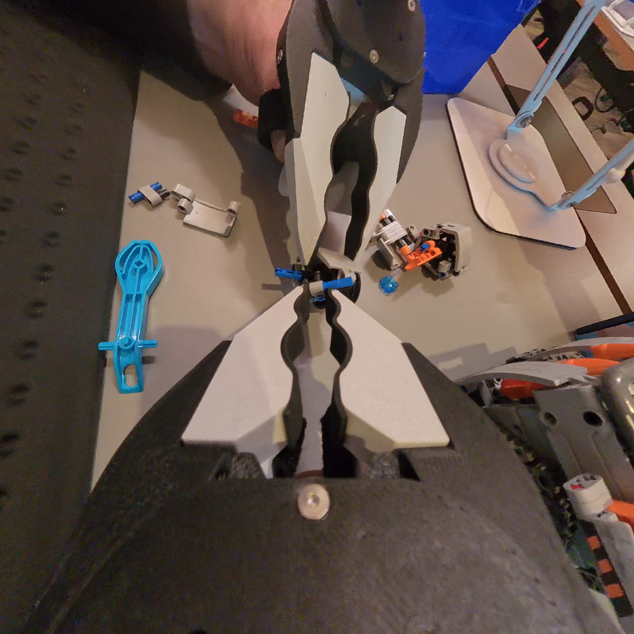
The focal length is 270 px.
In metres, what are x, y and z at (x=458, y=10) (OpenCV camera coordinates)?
(0.143, -0.310, 0.271)

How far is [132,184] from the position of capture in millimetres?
201

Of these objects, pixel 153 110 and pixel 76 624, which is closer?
pixel 76 624

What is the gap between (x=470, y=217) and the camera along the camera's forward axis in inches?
11.77

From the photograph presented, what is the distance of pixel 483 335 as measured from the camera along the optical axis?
24.4cm

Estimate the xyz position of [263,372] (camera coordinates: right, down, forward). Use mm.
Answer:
(-16, 17, 82)

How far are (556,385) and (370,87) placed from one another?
7.34 inches

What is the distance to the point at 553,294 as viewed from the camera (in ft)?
0.952

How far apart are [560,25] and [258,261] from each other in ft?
8.389

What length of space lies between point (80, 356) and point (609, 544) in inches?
9.35

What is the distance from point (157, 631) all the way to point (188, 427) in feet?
0.114

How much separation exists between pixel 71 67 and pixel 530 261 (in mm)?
447

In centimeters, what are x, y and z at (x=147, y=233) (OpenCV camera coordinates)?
(-12.1, -6.0, 19.1)

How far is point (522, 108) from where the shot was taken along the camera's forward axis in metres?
0.351

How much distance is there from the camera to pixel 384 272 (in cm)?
23.8

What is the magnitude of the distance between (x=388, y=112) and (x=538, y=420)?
18.6cm

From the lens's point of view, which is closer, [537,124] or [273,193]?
[273,193]

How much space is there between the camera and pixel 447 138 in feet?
1.117

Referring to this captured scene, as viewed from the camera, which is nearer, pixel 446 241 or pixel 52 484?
pixel 52 484

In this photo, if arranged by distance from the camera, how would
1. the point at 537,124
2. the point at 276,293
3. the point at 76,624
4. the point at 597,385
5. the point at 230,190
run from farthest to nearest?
the point at 537,124
the point at 230,190
the point at 276,293
the point at 597,385
the point at 76,624

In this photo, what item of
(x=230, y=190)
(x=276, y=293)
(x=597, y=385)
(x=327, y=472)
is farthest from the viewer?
(x=230, y=190)

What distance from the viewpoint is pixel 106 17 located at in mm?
208

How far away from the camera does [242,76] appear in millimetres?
204
